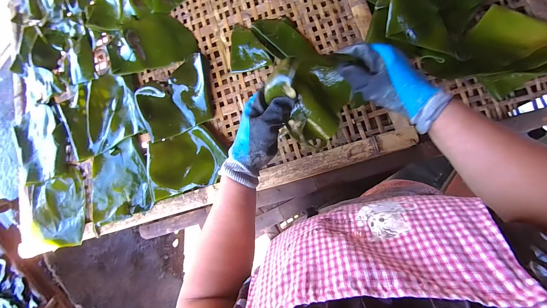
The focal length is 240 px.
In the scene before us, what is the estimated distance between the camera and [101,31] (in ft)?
2.102

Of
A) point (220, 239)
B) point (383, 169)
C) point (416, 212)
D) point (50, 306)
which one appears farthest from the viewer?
point (50, 306)

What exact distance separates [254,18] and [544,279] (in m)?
0.611

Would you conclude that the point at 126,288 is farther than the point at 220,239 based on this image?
Yes

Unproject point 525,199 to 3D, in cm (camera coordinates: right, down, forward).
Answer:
(27.5, 5.0, 26.6)

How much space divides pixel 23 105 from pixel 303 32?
0.825m

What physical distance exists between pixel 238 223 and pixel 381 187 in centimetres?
50.2

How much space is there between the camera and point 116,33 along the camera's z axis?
62.3cm

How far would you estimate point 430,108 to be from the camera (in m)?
0.297

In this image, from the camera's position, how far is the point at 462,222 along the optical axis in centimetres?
21.1

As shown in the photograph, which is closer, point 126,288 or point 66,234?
point 66,234

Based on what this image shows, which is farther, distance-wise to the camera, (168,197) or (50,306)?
(50,306)

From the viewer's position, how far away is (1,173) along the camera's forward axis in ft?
5.964

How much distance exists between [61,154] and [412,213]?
2.525 ft

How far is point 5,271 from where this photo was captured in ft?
4.658

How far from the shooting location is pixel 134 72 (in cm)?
60.8

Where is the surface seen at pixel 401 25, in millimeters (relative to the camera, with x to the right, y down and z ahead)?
(247, -247, 469)

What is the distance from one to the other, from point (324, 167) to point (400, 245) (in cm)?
29.1

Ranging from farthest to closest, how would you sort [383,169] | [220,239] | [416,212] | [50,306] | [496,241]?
[50,306] > [383,169] > [220,239] > [416,212] > [496,241]

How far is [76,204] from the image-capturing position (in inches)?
23.91

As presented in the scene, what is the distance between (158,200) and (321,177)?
0.372 m

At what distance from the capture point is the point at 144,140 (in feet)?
1.906

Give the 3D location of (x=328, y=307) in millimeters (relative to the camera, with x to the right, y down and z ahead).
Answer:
(46, 126, 200)
